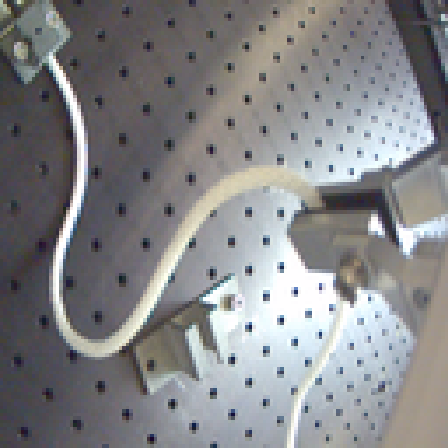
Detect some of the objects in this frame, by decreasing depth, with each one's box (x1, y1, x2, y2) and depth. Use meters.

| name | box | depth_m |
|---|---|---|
| metal bracket | [133, 276, 242, 396] | 0.234 |
| metal bracket | [0, 0, 70, 84] | 0.186 |

